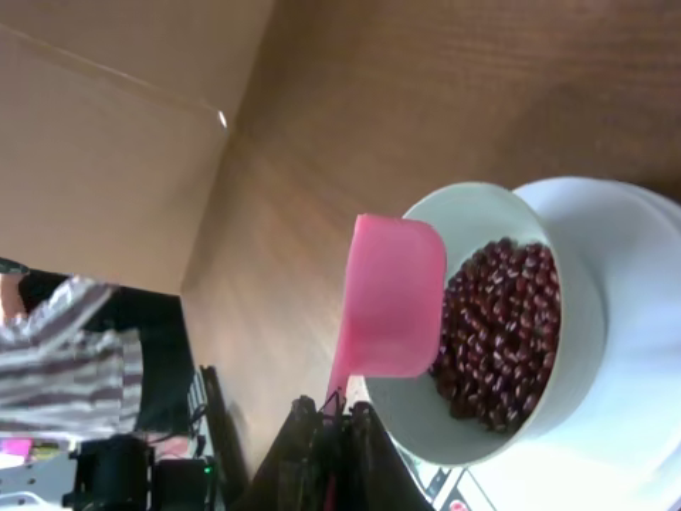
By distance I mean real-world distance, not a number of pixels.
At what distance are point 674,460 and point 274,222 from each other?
51.7 cm

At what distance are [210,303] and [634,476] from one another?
0.709m

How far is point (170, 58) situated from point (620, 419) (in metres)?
0.878

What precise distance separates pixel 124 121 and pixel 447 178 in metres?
0.712

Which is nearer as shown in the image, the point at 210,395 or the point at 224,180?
the point at 210,395

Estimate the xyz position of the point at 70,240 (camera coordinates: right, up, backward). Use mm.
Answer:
(-525, 29, -892)

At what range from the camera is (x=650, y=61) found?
233mm

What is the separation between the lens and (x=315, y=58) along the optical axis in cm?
62.9

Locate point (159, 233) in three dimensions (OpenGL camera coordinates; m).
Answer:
(-0.375, 0.046, -0.957)

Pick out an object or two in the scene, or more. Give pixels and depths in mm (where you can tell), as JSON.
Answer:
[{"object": "beans", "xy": [495, 334], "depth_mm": 214}, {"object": "scoop", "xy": [397, 297]}]

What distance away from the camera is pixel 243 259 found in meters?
0.698

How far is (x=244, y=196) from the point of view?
76.4cm

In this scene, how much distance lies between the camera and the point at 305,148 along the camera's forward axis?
0.590 metres

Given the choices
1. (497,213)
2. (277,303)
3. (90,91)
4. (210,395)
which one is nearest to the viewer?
(497,213)

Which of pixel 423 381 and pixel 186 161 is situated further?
pixel 186 161

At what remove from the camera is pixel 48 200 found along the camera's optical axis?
84.7 centimetres

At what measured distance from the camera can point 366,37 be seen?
51.2 centimetres

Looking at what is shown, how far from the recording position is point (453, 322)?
0.788ft
